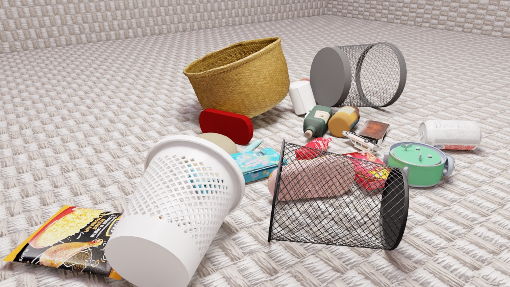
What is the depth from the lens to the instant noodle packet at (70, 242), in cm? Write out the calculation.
Opposite edges: (3, 258), (122, 277)
Physical size across the view ~ 21.8 cm
Size in the image = sqrt((122 - 3)**2 + (277 - 258)**2) = 121 px
Focal length ~ 370 px
Distance from the camera = focal length * physical size / size in the image = 370 * 21.8 / 121 = 66.7 cm
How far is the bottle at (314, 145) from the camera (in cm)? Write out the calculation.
Opposite edges: (296, 158), (331, 139)
Physical size across the view ~ 10.6 cm
Size in the image = sqrt((331 - 296)**2 + (158 - 139)**2) = 40 px
Distance from the camera = focal length * physical size / size in the image = 370 * 10.6 / 40 = 98.0 cm
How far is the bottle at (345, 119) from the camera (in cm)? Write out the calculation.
Opposite edges: (331, 133), (357, 107)
Physical size across the view ~ 11.3 cm
Size in the image = sqrt((357 - 331)**2 + (133 - 107)**2) = 37 px
Distance from the camera = focal length * physical size / size in the image = 370 * 11.3 / 37 = 113.0 cm
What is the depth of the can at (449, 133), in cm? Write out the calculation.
Opposite edges: (418, 133), (481, 136)
Physical size across the view ~ 16.8 cm
Size in the image = sqrt((481 - 418)**2 + (136 - 133)**2) = 63 px
Distance from the camera = focal length * physical size / size in the image = 370 * 16.8 / 63 = 98.7 cm
